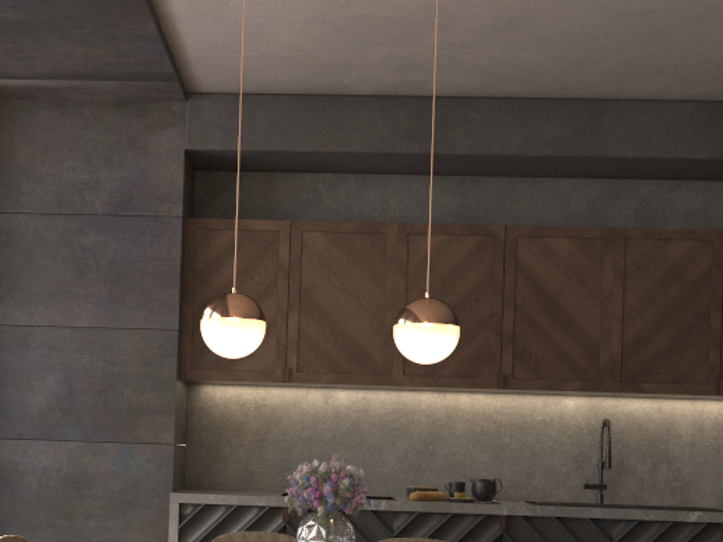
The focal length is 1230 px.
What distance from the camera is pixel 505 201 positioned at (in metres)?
7.07

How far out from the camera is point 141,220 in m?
6.51

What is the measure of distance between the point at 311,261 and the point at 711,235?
2.09 meters

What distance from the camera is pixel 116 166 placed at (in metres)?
6.56

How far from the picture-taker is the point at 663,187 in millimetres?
7102

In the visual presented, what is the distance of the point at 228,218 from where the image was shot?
23.0 feet

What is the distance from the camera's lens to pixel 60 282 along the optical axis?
646cm

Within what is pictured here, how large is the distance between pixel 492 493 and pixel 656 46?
2.36 m

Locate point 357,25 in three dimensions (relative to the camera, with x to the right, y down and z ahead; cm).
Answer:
(-3, -106, 562)

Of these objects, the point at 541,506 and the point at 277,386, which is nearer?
the point at 541,506

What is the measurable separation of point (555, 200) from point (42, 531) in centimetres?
334

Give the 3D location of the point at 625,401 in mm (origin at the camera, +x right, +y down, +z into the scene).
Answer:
(1452, 725, 6921)

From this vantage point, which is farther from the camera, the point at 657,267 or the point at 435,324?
the point at 657,267

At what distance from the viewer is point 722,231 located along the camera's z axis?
264 inches

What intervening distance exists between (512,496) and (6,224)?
10.2 ft

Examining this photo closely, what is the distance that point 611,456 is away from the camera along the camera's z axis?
688cm

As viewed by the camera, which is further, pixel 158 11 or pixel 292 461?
pixel 292 461

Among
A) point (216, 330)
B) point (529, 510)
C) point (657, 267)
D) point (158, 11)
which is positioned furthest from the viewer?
point (657, 267)

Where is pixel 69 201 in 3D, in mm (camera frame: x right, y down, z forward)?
(-1540, -368, 6521)

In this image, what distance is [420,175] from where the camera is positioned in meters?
7.08

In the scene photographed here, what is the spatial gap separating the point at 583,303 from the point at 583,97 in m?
1.06

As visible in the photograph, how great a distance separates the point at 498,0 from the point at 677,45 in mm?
1002

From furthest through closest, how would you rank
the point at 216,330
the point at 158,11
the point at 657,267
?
the point at 657,267 > the point at 158,11 > the point at 216,330
